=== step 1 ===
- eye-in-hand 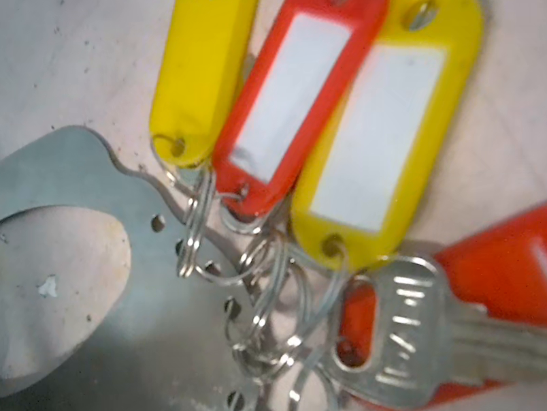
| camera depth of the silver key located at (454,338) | 8.0 centimetres. |
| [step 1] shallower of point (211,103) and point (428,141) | Point (428,141). |
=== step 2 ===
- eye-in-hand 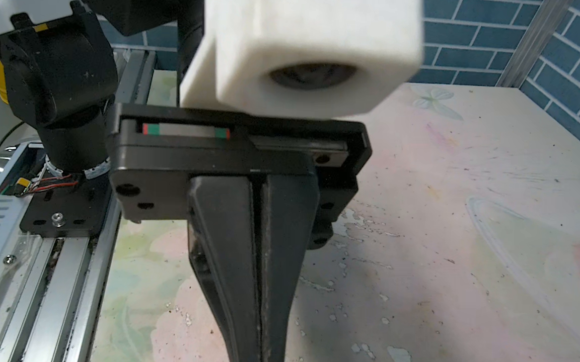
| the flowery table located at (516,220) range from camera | 43.3 centimetres. |
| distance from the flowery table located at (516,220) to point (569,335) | 14.4 centimetres. |
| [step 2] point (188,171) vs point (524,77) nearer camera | Point (188,171). |
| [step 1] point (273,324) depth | 9.6 centimetres. |
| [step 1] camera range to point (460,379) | 7.9 centimetres. |
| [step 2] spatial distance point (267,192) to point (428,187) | 38.5 centimetres. |
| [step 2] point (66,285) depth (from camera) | 28.1 centimetres. |
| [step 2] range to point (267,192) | 12.0 centimetres. |
